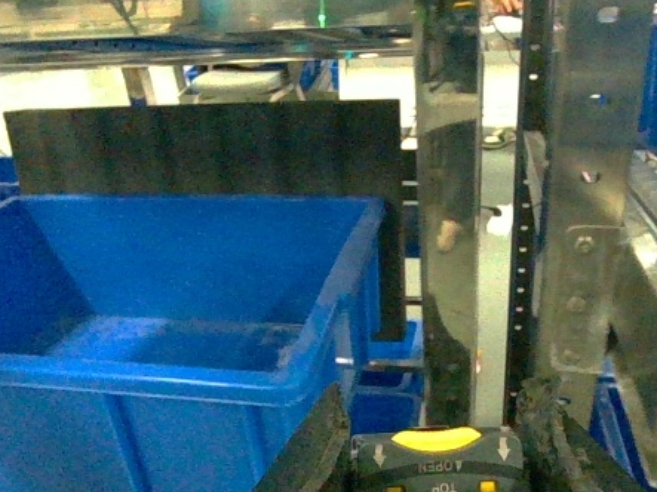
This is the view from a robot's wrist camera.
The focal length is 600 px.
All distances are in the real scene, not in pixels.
As the crow flies, the spot at (248, 429) to the spot at (392, 245) is 33.2 centimetres.
From where the picture was taken, the spot at (196, 190) is about 74.0 centimetres away.
Measured in 3D, the distance from the spot at (203, 455) to the spot at (159, 329) is 36.2 centimetres.
Measured from the camera, the spot at (625, 199) is 40.5 centimetres away.
In this photo, of the spot at (392, 245) and the spot at (248, 429), the more distant one is the spot at (392, 245).
